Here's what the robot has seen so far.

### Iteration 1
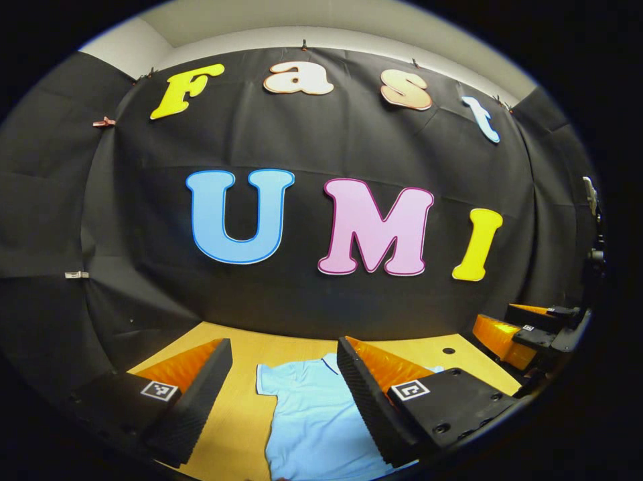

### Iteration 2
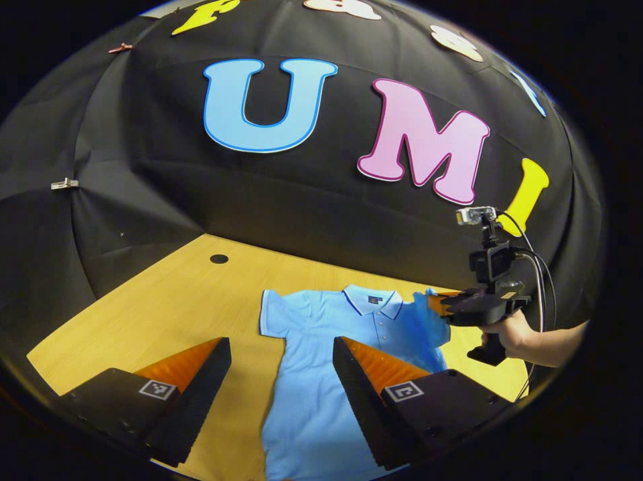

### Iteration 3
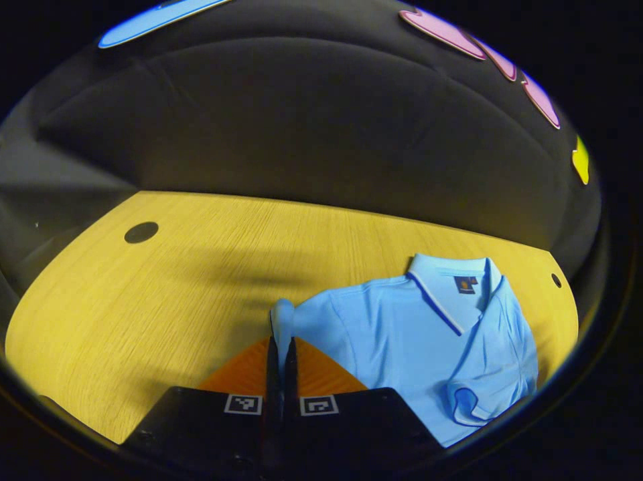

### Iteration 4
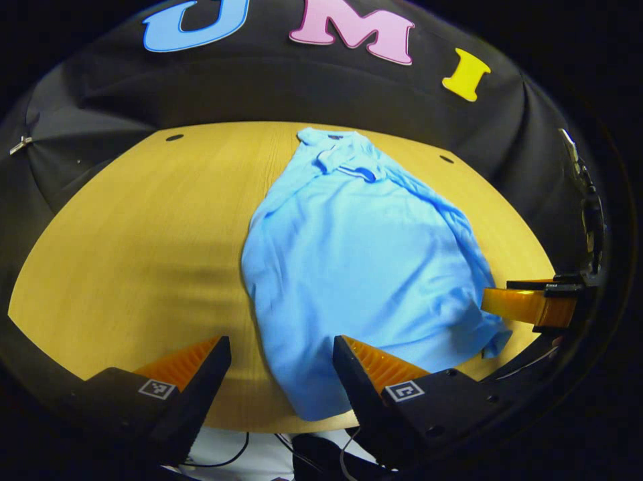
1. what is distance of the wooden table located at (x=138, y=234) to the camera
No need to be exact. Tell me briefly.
19 cm from the camera.
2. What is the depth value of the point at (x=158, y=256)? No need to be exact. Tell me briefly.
18 cm from the camera.
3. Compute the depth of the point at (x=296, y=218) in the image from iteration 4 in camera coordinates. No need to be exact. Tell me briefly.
Looks like 24 cm.
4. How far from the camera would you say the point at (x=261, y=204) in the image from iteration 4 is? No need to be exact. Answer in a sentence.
It's 25 cm away.
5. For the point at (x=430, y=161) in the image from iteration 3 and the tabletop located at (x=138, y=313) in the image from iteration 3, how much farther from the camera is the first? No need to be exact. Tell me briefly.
Looks like 10 cm.
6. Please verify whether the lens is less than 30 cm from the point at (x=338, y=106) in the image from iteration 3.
Yes.
